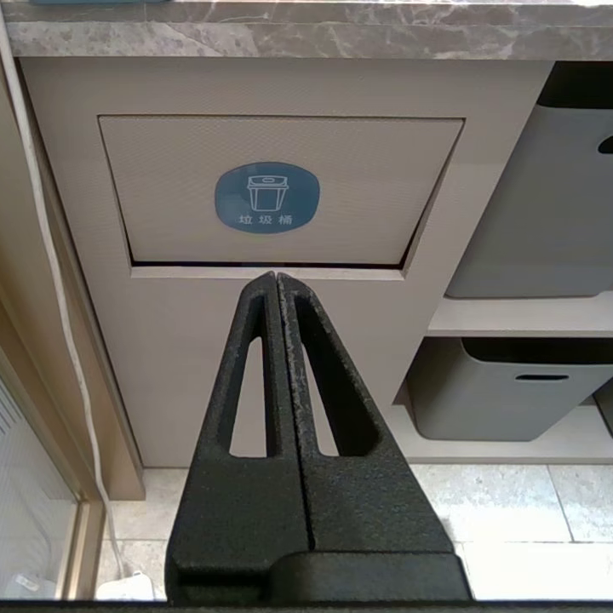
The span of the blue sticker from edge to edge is 10.0 centimetres.
